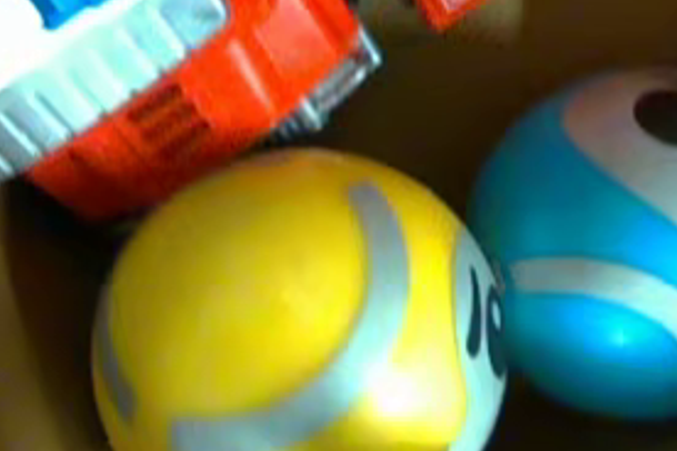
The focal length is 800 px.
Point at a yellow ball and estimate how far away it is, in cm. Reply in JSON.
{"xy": [298, 327], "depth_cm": 9.1}
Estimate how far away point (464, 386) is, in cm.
9.8
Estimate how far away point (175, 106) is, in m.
0.101
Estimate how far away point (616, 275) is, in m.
0.105
